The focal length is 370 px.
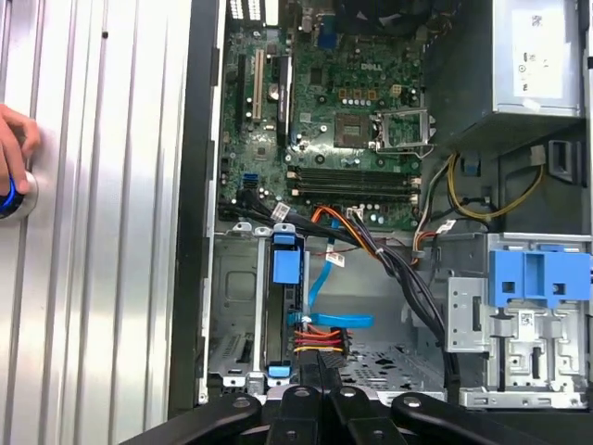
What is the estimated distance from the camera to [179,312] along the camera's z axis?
273mm

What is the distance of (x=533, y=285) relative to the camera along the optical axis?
0.297 metres

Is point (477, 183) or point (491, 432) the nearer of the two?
point (491, 432)

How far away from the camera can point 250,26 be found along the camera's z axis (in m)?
0.453

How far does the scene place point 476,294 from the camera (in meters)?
0.299

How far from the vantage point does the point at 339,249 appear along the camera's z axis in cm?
39.9

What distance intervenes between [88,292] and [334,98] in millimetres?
381

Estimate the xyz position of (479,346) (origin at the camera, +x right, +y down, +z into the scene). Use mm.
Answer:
(151, 97, 297)

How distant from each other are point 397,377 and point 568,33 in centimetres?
34.9

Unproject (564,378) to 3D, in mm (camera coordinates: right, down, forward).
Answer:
(223, 124, 300)

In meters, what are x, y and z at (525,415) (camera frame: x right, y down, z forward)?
(0.182, 0.148, 0.286)

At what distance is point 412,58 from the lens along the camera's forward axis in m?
0.462

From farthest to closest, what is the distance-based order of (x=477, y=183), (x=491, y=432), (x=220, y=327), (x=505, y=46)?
(x=477, y=183), (x=220, y=327), (x=505, y=46), (x=491, y=432)

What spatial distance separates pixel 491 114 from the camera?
320 millimetres

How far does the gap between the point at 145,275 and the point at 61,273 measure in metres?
0.100

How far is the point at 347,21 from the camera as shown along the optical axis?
15.52 inches

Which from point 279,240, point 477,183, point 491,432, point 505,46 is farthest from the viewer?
point 477,183

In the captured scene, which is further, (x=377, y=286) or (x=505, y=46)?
(x=377, y=286)

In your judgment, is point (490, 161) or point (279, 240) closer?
point (279, 240)

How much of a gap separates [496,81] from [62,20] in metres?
0.511

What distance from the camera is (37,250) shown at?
43.7 cm

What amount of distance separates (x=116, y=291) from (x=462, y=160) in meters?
0.460

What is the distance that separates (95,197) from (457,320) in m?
0.419
